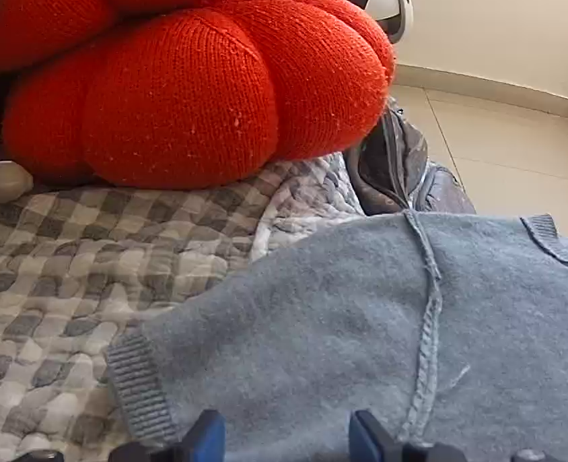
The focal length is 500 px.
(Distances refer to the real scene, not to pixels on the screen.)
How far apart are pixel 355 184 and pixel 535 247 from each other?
35.8cm

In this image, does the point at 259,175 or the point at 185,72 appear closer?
the point at 185,72

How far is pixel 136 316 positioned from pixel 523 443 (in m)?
0.197

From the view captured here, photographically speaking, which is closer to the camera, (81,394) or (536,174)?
(81,394)

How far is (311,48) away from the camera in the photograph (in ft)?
1.146

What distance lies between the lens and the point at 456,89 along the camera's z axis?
2.077 m

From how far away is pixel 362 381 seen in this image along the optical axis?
205mm

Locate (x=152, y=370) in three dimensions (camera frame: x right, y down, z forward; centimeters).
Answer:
(-5.7, 5.9, 20.5)

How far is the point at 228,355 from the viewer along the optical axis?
218 millimetres

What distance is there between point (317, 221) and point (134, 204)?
5.01 inches

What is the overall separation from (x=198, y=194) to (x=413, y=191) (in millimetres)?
451

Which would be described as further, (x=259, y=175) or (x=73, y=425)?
(x=259, y=175)

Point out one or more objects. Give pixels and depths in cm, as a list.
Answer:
- red knit cushion (184, 50): 31.9 cm
- ribbed cuff (143, 387): 19.9 cm
- grey knit sweater (527, 340): 23.0 cm

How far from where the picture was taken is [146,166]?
32.9 cm

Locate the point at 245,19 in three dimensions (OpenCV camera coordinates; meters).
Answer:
(-0.029, -0.164, 0.363)

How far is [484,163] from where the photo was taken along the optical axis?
4.869 feet

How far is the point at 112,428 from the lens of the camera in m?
0.192

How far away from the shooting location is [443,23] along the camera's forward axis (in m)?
1.969
